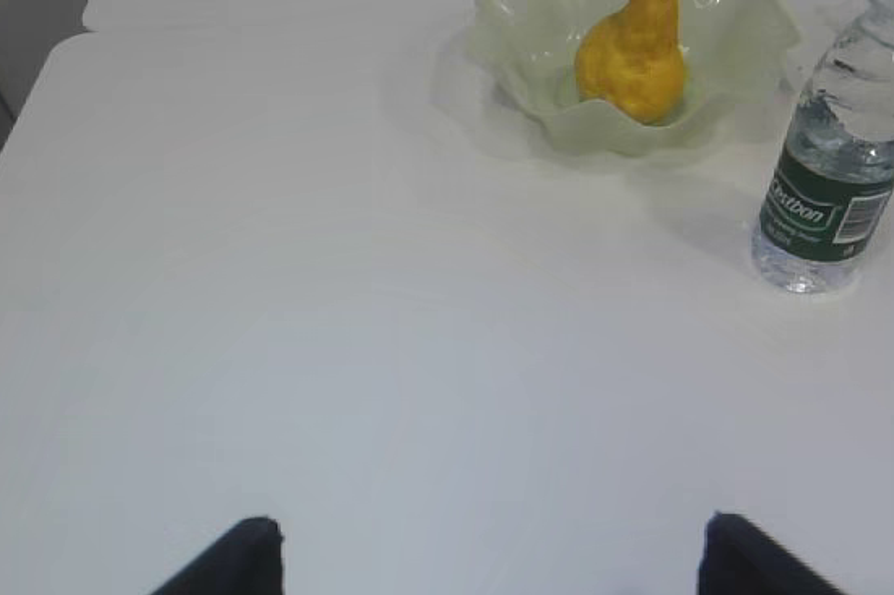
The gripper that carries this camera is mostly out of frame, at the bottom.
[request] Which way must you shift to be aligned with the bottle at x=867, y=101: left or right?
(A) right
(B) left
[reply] A
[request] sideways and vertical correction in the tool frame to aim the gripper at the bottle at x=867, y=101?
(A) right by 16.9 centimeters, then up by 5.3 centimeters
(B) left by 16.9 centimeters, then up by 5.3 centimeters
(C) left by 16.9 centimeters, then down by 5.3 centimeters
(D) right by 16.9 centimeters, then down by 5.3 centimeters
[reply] A
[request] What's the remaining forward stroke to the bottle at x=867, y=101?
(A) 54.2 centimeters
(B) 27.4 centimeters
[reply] B
